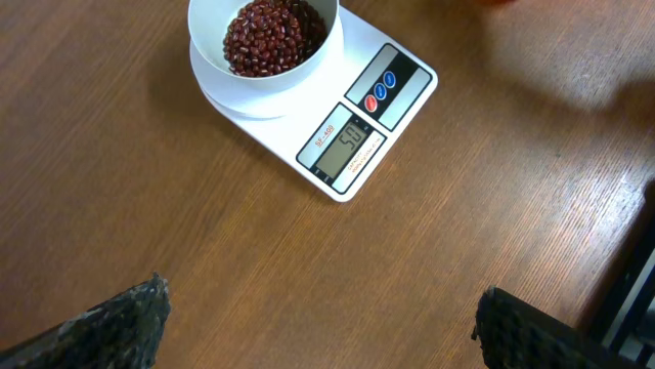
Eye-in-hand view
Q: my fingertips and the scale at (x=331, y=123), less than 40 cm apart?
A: Yes
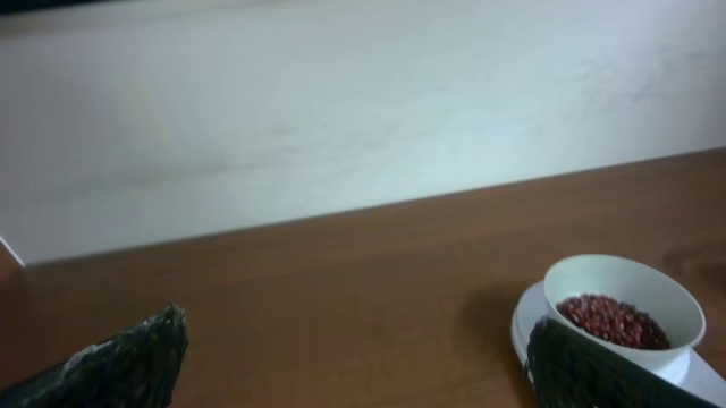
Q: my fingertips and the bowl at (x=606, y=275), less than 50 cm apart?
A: Yes
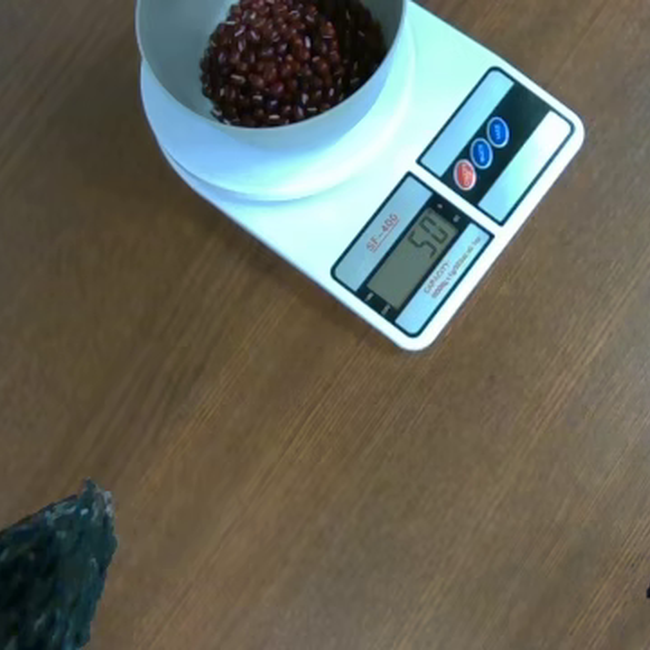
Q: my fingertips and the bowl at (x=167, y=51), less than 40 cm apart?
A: Yes
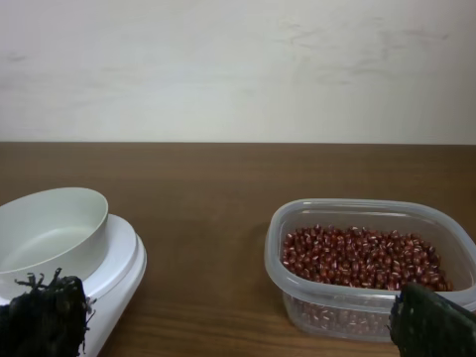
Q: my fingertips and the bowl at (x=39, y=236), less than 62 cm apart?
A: Yes
